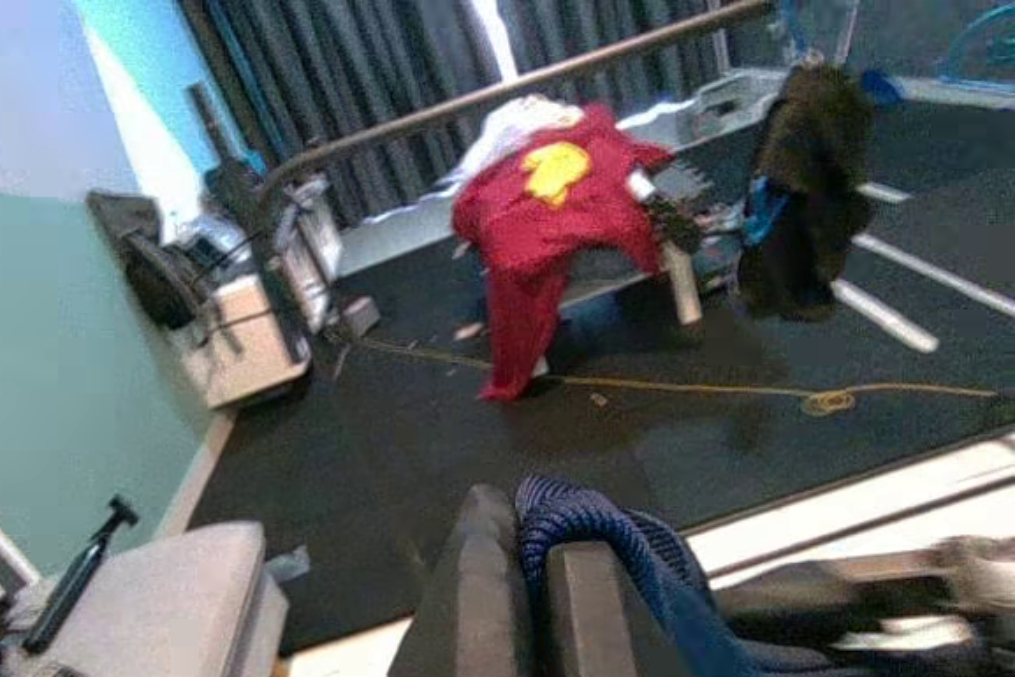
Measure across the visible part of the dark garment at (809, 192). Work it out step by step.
Physical size ~ 11.6 cm
Endpoints: (753, 186), (865, 199)
Size in pixels = sqrt((865 - 753)**2 + (199 - 186)**2) = 113 px
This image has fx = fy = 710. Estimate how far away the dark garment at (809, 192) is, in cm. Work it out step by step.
Depth = focal length * physical size / size in pixels = 710 * 11.6 / 113 = 72.9 cm
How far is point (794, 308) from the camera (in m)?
0.789
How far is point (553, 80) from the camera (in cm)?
73.3
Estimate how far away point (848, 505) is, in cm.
123.7
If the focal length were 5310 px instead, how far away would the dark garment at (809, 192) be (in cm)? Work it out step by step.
Depth = focal length * physical size / size in pixels = 5310 * 11.6 / 113 = 545.1 cm
